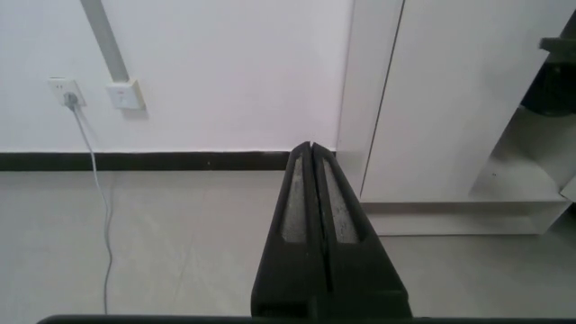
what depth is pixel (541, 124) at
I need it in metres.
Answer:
0.602
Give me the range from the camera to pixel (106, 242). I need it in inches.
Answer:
24.2
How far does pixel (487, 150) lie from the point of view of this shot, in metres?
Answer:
0.477
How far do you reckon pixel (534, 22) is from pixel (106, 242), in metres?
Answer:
0.806
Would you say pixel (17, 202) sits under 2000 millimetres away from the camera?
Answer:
Yes
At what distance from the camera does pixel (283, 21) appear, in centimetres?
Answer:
54.8
